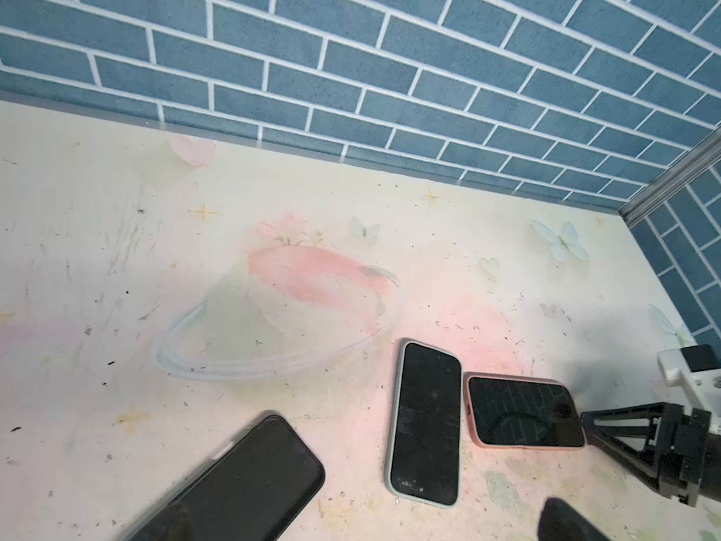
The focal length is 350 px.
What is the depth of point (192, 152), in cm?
43.3
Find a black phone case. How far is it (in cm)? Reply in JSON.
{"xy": [233, 506], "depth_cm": 27.8}
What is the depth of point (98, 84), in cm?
41.7
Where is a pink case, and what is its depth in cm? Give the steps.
Position in the image: (523, 419)
Opposite edges: (524, 447), (525, 378)
Size in pixels = √((525 - 524)² + (447 - 378)²) = 69 px
Actual size ≈ 7.7 cm
Distance from the camera = focal length × actual size / size in pixels = 350 × 7.7 / 69 = 39.1 cm
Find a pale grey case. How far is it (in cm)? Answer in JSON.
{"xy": [423, 422], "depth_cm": 35.8}
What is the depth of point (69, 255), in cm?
33.0
